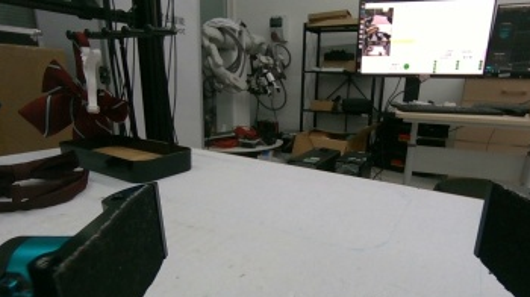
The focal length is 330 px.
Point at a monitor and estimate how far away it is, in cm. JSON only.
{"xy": [421, 37], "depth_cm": 156.8}
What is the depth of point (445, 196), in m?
0.398
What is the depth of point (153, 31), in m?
0.433
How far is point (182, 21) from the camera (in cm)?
222.4
